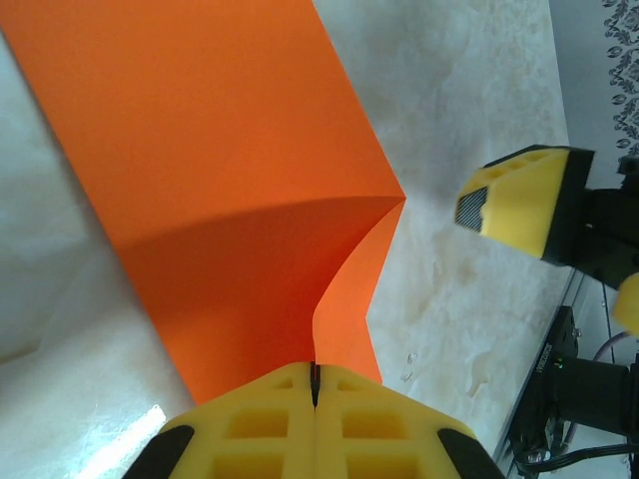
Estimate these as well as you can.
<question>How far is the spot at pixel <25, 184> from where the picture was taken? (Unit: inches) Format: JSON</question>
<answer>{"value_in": 4.0}</answer>
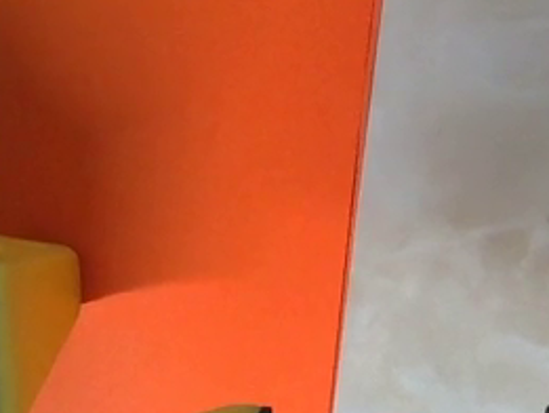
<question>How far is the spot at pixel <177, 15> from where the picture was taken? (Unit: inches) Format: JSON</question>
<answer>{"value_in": 6.9}</answer>
